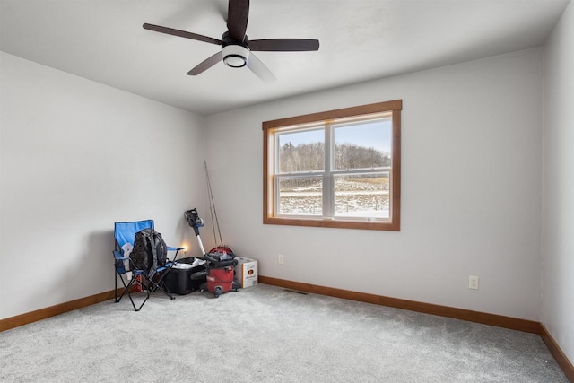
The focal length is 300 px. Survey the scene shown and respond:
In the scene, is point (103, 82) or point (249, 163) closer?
point (103, 82)

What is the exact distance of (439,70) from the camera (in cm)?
309

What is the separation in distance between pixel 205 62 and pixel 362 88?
1906 millimetres

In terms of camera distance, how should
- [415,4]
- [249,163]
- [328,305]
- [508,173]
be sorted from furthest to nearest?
[249,163] → [328,305] → [508,173] → [415,4]

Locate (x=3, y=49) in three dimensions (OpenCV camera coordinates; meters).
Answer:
(-2.56, -1.28, 2.73)

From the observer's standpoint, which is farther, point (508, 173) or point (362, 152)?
point (362, 152)

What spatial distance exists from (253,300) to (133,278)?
136 cm

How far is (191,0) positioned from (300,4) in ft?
2.42

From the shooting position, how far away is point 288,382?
1.95m

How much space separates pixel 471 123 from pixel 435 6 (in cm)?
129

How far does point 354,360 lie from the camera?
7.32 feet

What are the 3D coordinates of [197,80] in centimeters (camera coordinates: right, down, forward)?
(-101, -126, 342)

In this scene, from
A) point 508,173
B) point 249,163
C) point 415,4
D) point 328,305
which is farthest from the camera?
point 249,163

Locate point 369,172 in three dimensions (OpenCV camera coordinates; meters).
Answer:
(0.97, -0.22, 3.59)

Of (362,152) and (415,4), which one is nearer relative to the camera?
(415,4)

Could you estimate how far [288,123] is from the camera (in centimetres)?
407

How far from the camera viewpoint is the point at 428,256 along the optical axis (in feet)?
10.3

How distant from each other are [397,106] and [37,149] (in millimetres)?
3715

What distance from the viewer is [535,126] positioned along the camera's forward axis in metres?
2.67

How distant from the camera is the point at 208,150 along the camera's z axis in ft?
16.0

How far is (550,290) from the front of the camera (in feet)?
7.94

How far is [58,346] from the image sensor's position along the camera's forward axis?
2422 millimetres

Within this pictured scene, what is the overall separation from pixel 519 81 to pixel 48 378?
4355 millimetres
